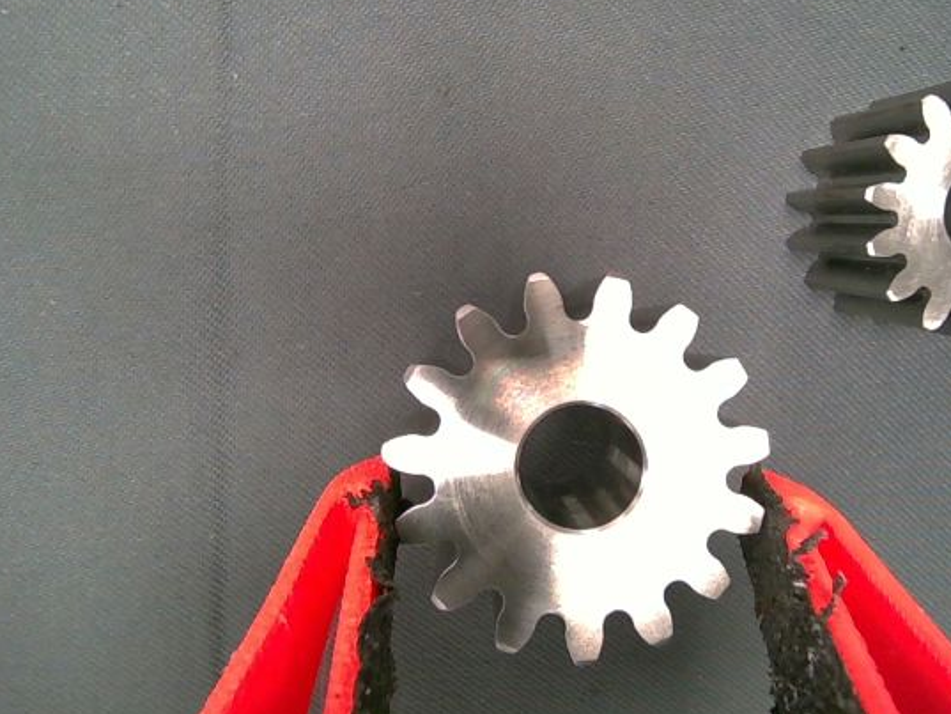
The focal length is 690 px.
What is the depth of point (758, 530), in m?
0.084
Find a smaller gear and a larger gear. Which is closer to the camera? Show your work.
Smaller gear: at (930, 206), depth ≈ 10.9 cm
Larger gear: at (585, 543), depth ≈ 8.3 cm
Depths: 8.3 < 10.9
Closer: larger gear
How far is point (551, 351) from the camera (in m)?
0.084
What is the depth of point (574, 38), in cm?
12.4
